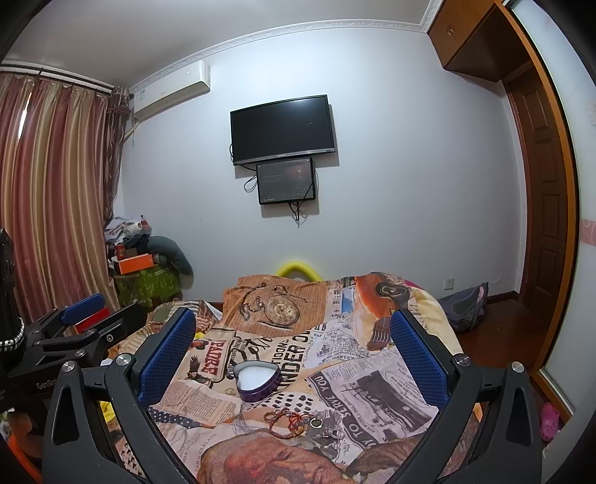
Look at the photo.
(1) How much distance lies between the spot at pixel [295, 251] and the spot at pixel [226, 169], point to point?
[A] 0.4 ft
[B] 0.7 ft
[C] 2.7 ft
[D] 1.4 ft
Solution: C
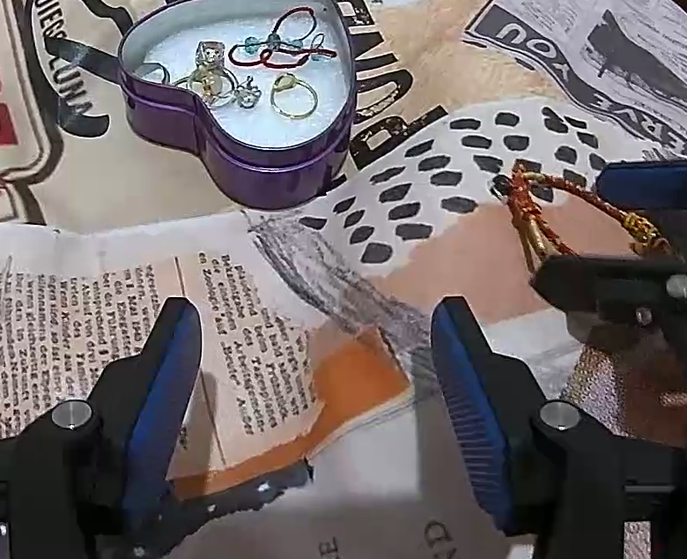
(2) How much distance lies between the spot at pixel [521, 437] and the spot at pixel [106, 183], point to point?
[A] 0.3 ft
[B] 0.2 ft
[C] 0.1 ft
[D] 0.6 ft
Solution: D
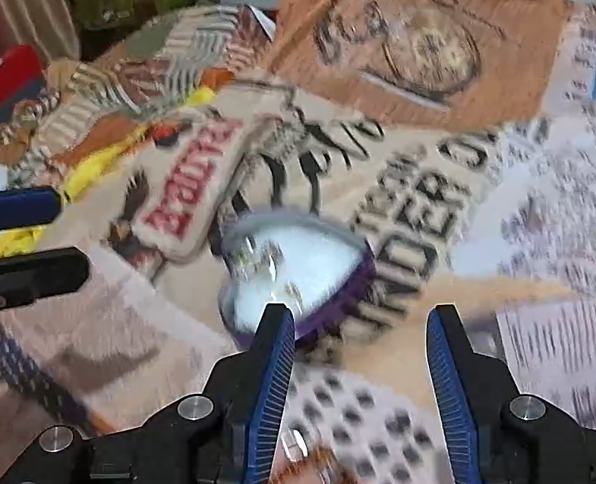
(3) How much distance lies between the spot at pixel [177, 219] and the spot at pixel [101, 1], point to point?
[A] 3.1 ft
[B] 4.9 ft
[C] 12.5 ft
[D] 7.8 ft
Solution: B
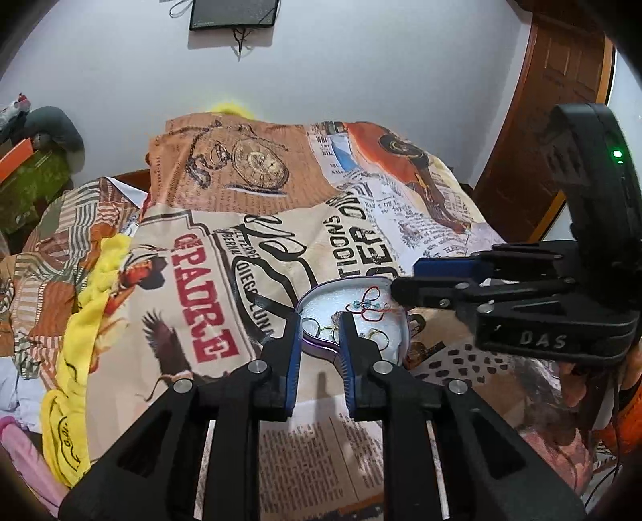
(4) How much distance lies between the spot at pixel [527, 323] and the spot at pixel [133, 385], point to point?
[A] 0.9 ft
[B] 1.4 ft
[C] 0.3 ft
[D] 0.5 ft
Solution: A
